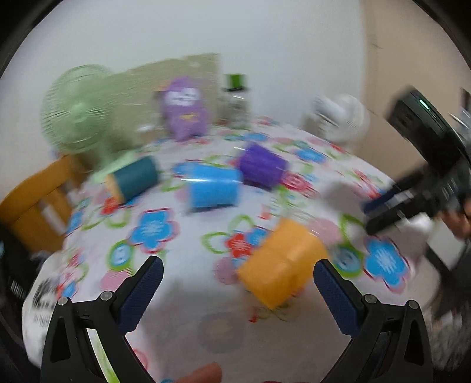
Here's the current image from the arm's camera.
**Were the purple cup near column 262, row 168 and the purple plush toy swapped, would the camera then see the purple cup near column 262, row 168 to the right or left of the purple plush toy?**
Left.

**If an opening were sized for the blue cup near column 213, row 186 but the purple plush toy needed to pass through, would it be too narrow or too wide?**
Too narrow.

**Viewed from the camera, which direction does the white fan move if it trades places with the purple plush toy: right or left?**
Left.

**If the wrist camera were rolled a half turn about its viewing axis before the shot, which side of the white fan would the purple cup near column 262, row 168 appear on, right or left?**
Right.

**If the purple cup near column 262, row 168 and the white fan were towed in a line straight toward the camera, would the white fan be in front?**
No.

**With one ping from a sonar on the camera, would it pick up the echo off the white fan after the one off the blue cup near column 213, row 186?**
Yes.

